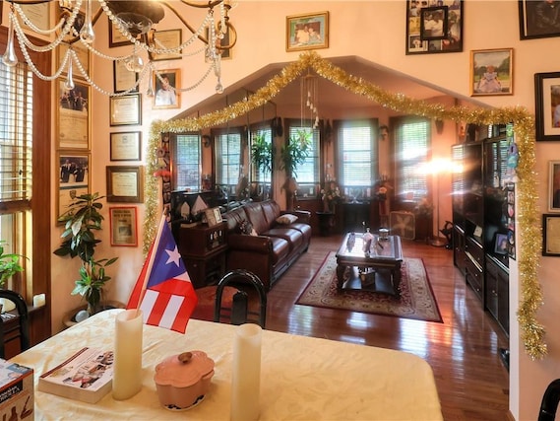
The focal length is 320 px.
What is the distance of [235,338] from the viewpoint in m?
0.96

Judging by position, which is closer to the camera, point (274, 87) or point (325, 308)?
point (274, 87)

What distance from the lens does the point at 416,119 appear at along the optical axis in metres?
6.84

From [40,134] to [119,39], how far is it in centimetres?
105

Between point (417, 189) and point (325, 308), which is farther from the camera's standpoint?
point (417, 189)

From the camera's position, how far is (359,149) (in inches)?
296

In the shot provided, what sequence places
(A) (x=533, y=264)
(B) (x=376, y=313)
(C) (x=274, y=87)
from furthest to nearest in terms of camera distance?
(B) (x=376, y=313)
(C) (x=274, y=87)
(A) (x=533, y=264)

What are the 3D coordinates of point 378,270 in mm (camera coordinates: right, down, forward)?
(1508, 917, 4772)

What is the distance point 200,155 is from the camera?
424cm

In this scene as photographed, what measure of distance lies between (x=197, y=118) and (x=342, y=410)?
7.54ft

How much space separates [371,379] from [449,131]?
6.58 metres

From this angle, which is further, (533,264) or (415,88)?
(415,88)

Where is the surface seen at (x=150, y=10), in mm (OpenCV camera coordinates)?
(-467, -721, 1158)

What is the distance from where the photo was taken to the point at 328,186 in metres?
7.67

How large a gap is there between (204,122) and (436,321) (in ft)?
9.84

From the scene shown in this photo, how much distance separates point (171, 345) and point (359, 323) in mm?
2315

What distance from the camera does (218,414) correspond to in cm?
101

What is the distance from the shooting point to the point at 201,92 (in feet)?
8.68

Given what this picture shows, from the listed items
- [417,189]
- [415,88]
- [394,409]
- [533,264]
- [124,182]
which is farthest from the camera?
[417,189]

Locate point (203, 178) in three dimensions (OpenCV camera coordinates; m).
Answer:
(-1.04, -0.43, 4.35)

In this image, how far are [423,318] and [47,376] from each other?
10.6ft

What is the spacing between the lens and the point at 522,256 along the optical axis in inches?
74.0

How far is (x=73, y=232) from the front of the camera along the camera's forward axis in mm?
2647
